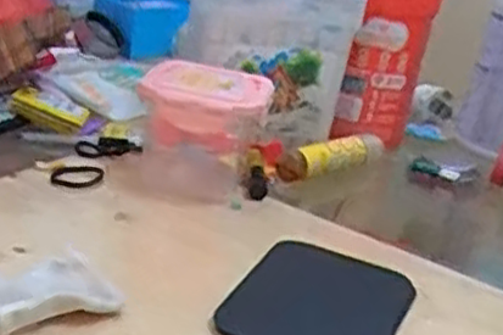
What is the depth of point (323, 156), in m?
0.796
